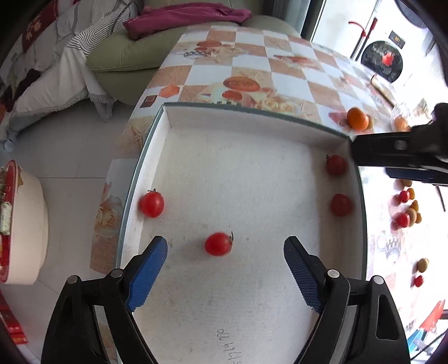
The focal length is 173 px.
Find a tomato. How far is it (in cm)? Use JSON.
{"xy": [217, 243], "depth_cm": 12.7}
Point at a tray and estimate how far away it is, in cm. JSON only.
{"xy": [252, 120], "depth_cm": 16.7}
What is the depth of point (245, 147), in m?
0.177
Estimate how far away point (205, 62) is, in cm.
23.8
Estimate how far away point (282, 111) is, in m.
0.203
